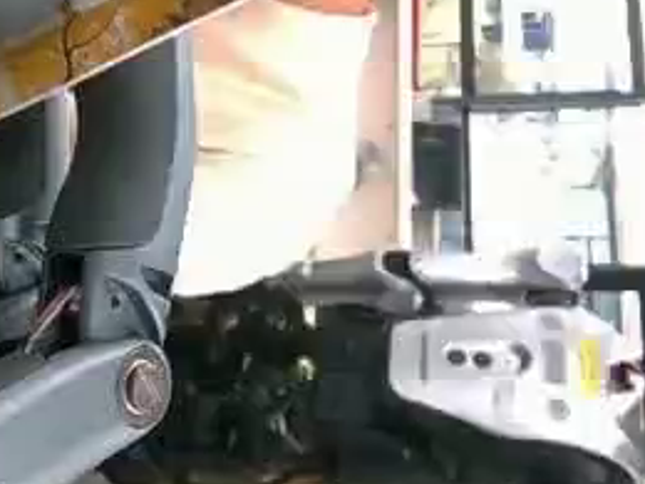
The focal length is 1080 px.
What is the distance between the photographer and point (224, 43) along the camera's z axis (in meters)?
0.713

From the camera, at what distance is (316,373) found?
185.5 cm

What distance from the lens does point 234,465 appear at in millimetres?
1820

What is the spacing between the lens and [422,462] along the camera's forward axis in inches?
69.63

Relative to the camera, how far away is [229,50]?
0.715 metres

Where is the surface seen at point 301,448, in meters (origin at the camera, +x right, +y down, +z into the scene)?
(-0.045, 0.332, 1.815)

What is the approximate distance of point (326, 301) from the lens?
6.536 ft

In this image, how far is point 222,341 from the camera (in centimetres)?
198.9

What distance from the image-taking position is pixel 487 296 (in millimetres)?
1995

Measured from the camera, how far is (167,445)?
6.216 ft
